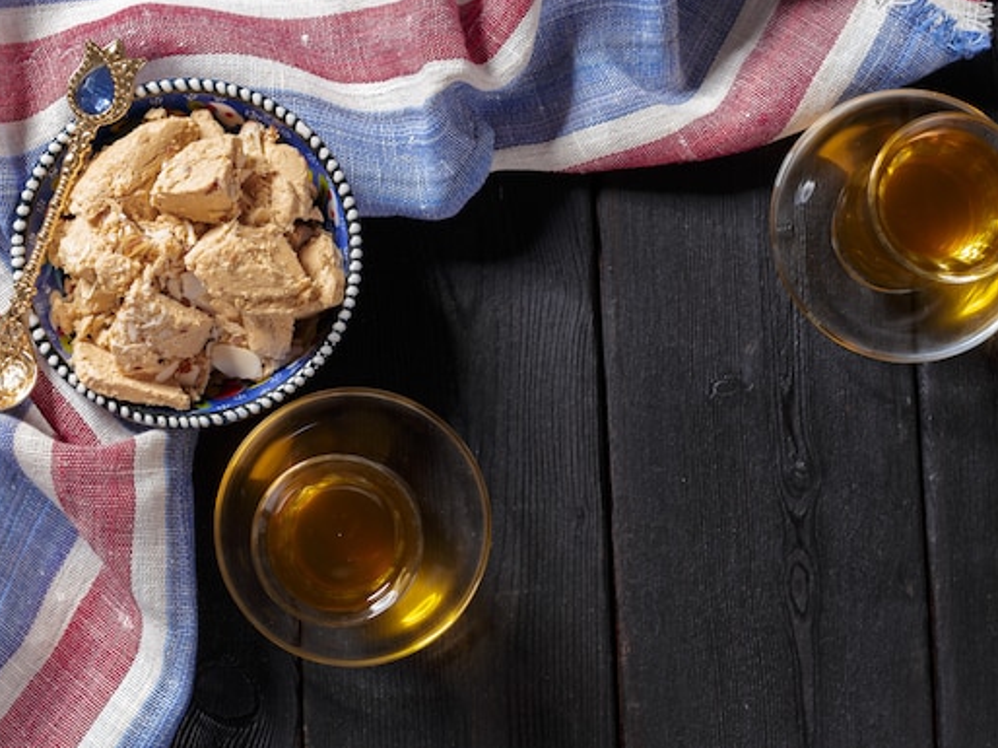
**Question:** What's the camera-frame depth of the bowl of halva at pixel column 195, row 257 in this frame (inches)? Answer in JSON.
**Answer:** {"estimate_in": 30}

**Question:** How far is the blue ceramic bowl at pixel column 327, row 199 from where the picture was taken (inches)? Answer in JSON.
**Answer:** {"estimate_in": 31}

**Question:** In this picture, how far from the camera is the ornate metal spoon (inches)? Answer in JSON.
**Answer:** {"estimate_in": 31}

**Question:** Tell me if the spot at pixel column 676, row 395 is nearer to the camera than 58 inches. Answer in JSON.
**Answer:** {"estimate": true}

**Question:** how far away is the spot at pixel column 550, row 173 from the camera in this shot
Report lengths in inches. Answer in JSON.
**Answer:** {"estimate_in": 33}

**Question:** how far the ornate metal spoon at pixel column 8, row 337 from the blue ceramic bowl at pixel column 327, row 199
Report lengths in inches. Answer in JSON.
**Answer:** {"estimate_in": 5}

